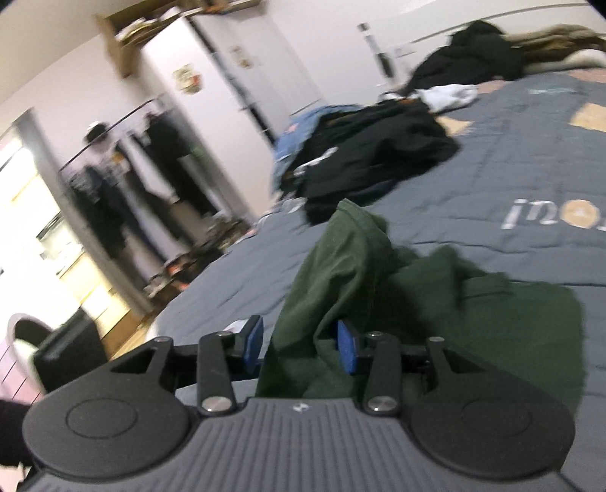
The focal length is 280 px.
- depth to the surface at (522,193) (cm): 31.3
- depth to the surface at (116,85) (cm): 164.8
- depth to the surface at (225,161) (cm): 187.2
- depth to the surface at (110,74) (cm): 159.4
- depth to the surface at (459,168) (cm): 46.3
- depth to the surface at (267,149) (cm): 187.9
